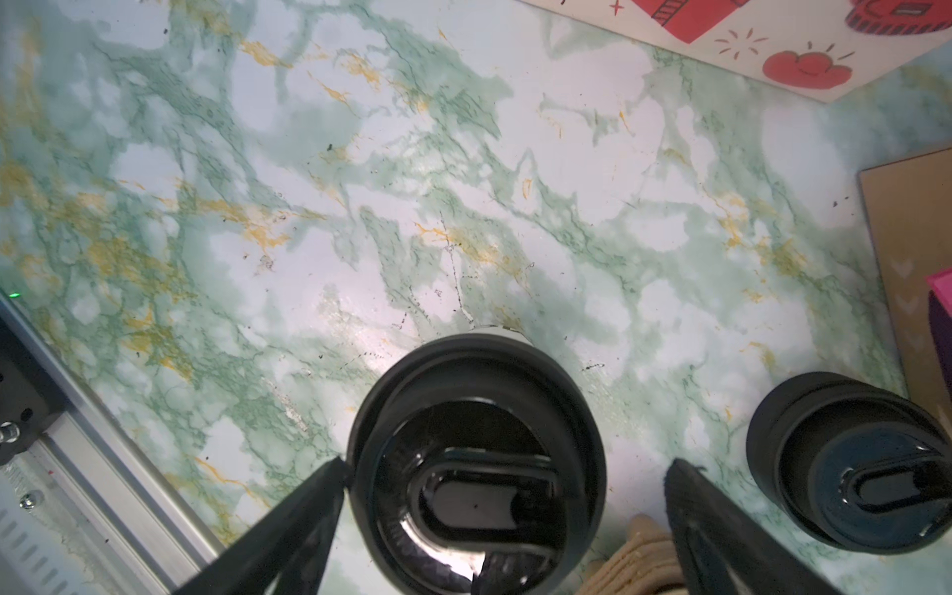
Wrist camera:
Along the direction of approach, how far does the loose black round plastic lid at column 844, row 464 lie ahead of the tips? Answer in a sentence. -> The axial distance from the jaws to the loose black round plastic lid at column 844, row 464 is 3.9 cm.
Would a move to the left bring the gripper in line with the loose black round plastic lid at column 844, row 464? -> nope
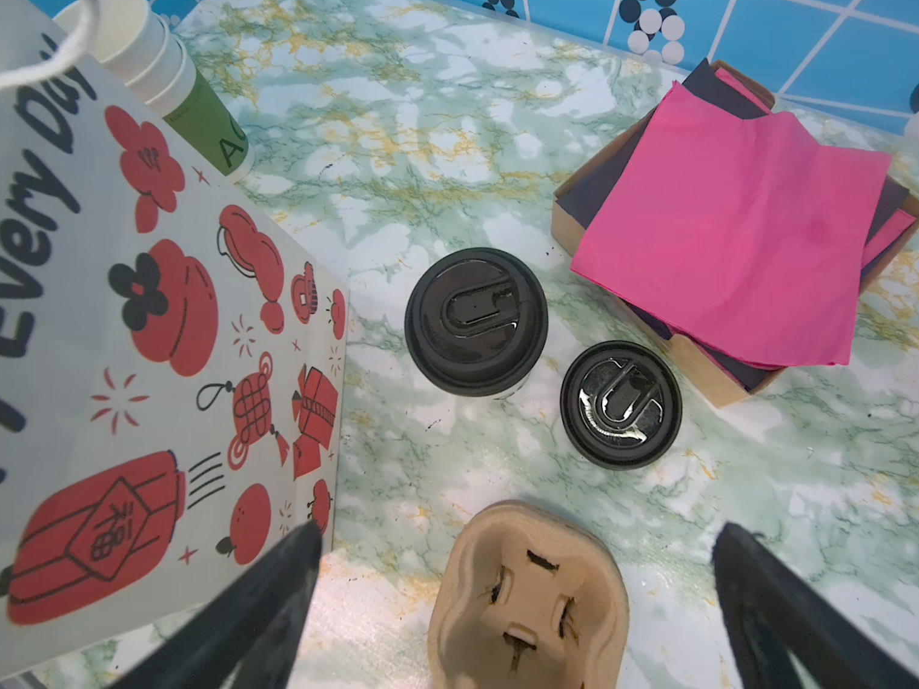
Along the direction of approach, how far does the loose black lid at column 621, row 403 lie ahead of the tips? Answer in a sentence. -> The axial distance from the jaws to the loose black lid at column 621, row 403 is 16.9 cm.
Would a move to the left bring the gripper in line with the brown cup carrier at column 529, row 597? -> nope
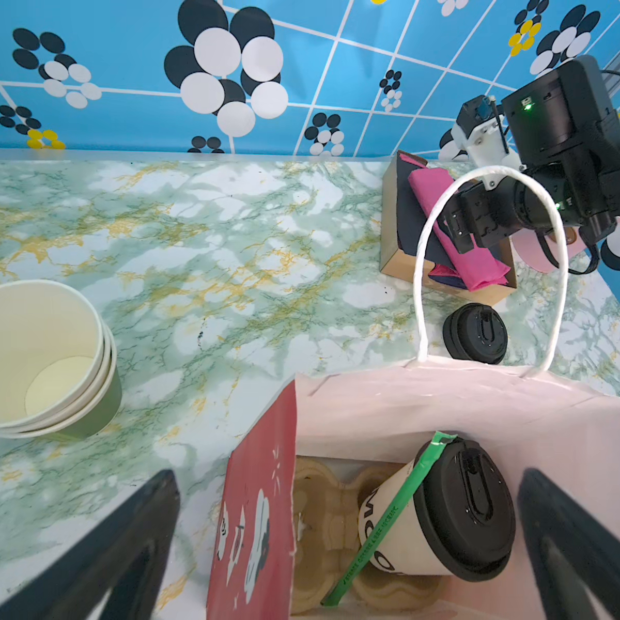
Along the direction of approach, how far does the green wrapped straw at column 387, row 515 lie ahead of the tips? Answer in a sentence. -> The axial distance from the jaws to the green wrapped straw at column 387, row 515 is 9.3 cm.
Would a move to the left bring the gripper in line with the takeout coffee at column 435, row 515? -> nope
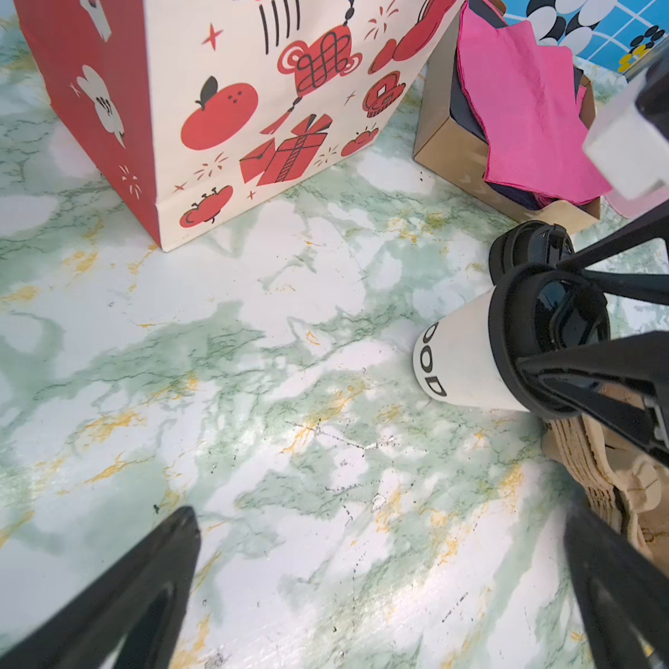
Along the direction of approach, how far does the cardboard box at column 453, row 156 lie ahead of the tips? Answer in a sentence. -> The axial distance from the jaws to the cardboard box at column 453, row 156 is 31.8 cm.
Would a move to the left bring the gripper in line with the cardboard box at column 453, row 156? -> nope
